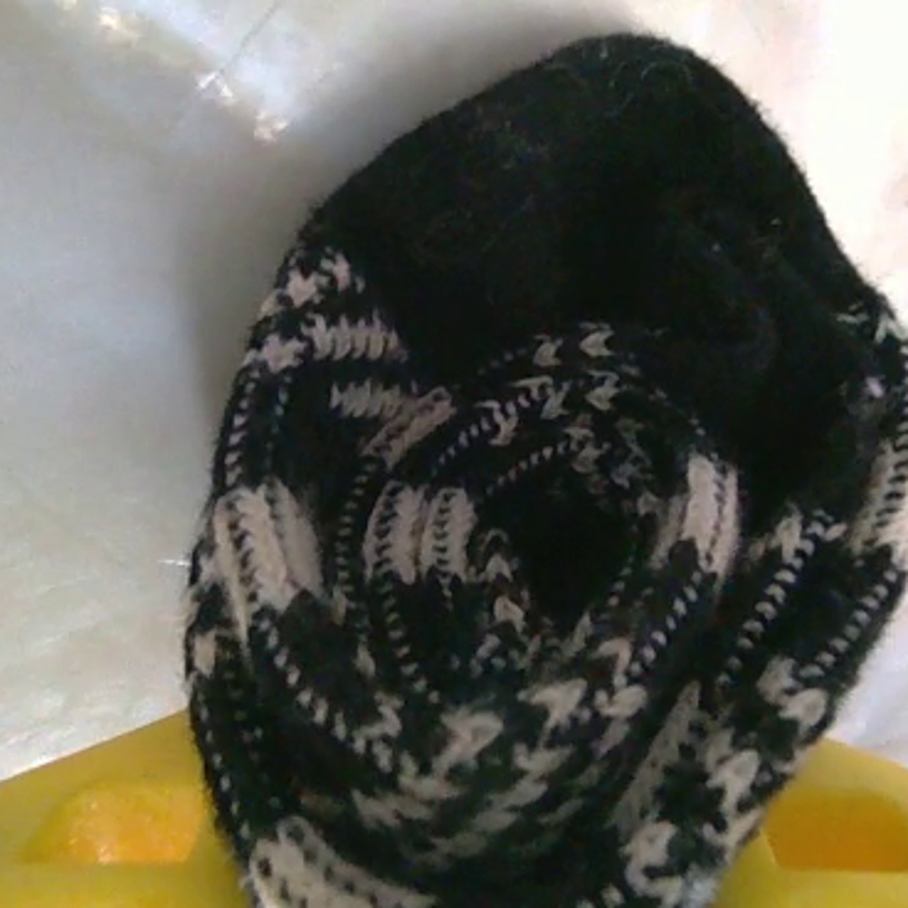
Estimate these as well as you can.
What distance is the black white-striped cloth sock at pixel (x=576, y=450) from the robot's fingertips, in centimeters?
3.6 centimeters in a straight line.
